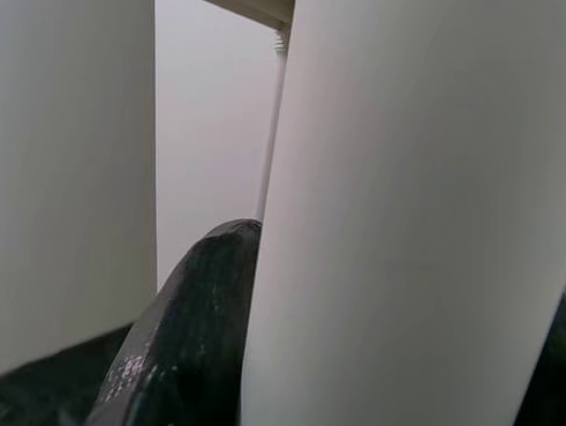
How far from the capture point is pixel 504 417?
5.9cm

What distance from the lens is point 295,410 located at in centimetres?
5.7

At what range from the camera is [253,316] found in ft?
0.204

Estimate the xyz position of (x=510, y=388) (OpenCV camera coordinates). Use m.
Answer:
(0.029, 0.022, 0.058)

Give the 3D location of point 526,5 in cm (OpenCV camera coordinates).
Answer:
(3.1, -2.6, 5.5)

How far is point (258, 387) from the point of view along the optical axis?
2.35 inches

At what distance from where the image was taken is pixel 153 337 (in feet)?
0.193

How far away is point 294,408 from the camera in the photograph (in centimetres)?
5.7

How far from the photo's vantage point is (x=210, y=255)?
0.228ft

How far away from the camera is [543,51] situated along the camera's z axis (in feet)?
0.187

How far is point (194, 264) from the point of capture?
0.068 m
